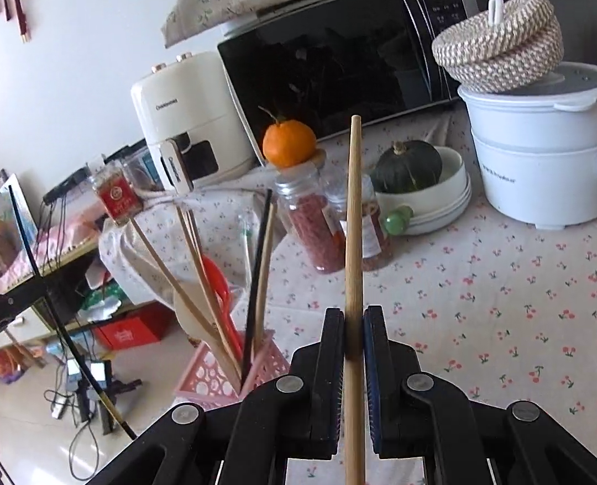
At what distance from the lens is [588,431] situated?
16.0 centimetres

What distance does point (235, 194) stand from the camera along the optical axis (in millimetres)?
680

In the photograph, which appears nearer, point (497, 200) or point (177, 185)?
point (497, 200)

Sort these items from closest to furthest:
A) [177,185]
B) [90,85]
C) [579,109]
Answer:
[579,109]
[177,185]
[90,85]

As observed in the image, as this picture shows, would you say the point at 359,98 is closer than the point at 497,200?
No

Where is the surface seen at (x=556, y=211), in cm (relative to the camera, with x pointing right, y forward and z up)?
(30.9, 32.4, 3.6)

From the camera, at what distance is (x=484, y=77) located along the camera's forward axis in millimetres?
297

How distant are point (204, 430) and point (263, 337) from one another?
0.205 metres

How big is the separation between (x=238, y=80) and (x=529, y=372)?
1.949ft

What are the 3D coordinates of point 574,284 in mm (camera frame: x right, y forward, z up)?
(288, 273, -49)

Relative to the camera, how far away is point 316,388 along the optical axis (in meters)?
0.082

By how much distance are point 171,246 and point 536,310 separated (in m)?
0.696

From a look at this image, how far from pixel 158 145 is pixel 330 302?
0.516 m

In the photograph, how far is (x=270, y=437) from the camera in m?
0.064

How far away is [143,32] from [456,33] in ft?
2.827

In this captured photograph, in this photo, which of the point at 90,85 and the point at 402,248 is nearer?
the point at 402,248

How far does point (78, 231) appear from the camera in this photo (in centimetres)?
86.3

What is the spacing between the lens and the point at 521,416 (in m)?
0.058

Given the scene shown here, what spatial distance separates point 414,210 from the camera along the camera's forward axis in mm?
420

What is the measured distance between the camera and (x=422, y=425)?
0.067 meters

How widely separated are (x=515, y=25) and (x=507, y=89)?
0.277 feet

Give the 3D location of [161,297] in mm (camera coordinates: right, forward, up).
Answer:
(-337, 775, -133)

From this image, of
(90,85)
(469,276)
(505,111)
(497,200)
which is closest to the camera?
(505,111)
